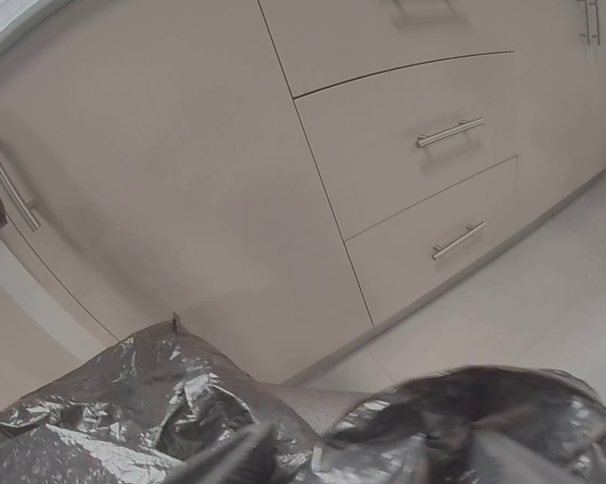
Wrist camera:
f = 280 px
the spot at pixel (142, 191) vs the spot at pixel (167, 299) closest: The spot at pixel (142, 191).
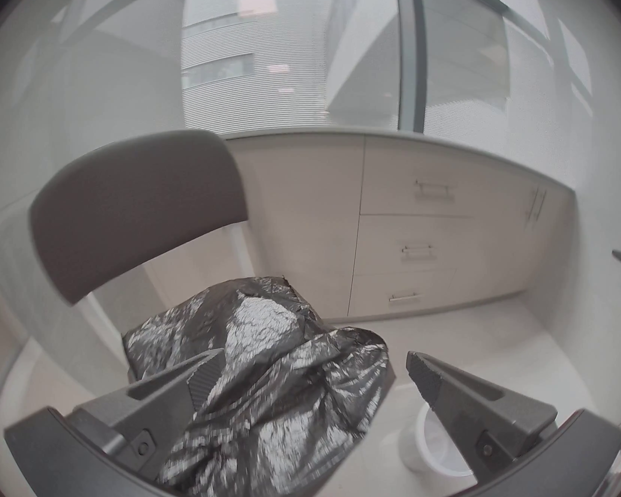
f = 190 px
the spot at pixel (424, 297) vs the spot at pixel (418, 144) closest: The spot at pixel (418, 144).
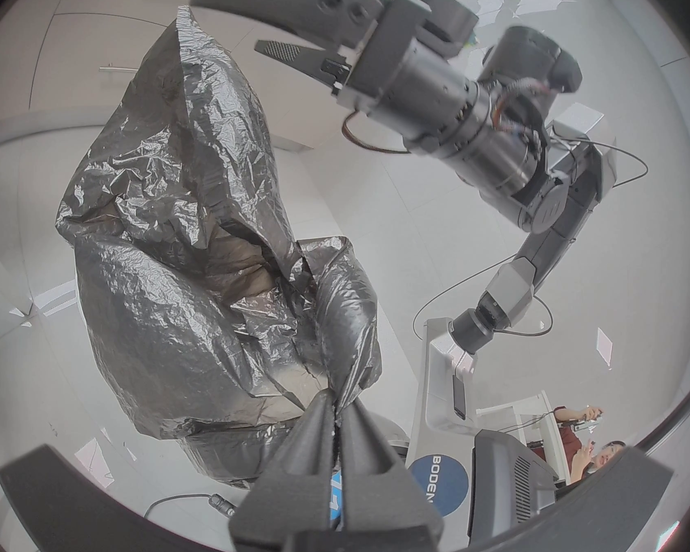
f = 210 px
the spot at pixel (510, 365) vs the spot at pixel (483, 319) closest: The spot at pixel (483, 319).
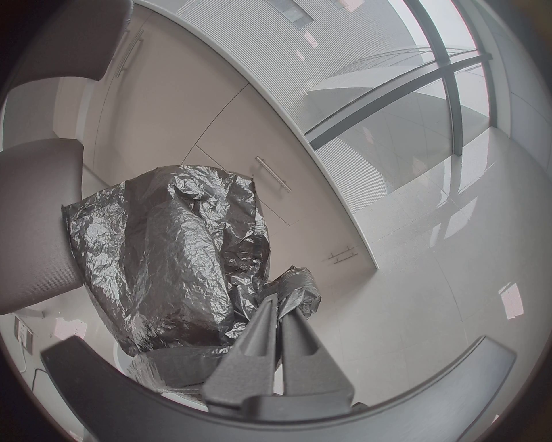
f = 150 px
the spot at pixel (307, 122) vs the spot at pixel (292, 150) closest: The spot at pixel (292, 150).
